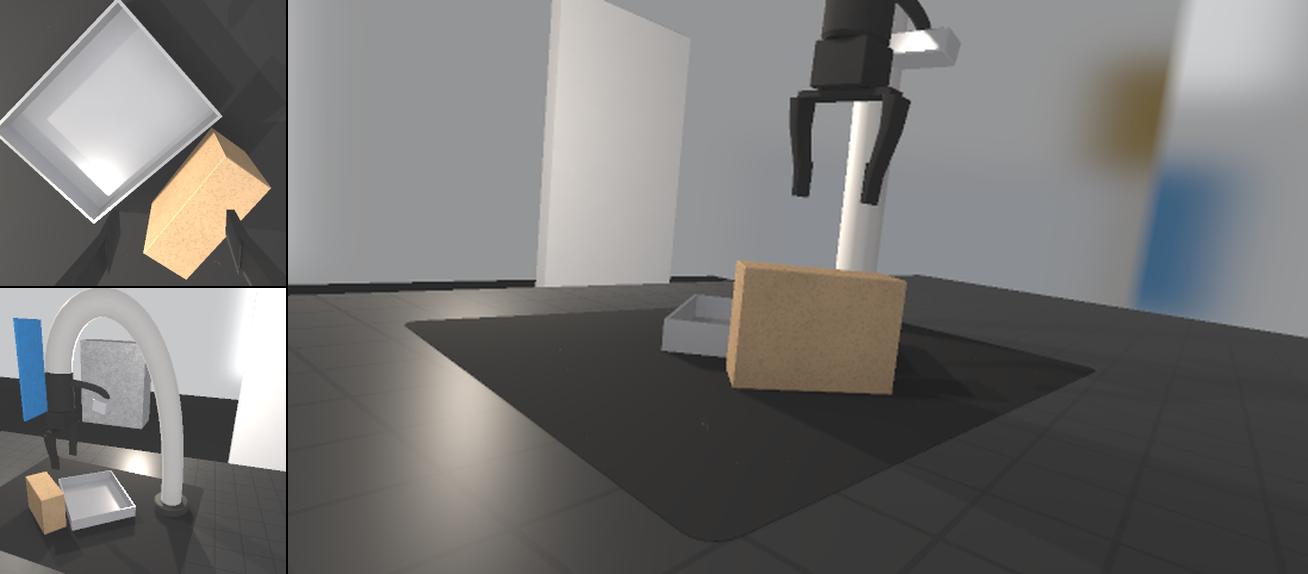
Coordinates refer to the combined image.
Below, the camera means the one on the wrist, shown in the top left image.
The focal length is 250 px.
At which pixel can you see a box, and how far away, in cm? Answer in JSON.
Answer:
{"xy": [202, 203], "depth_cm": 21.7}

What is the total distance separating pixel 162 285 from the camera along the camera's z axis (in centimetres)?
36.6

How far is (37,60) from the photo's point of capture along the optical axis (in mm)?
284

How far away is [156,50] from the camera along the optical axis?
25.9 cm

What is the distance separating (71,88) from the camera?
286 millimetres

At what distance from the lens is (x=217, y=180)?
20.8 centimetres

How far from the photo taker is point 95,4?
255 millimetres

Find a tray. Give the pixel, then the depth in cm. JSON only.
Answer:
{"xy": [106, 115], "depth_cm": 29.1}

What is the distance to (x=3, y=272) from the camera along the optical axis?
1.287 ft

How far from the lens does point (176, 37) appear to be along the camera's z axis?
254 mm
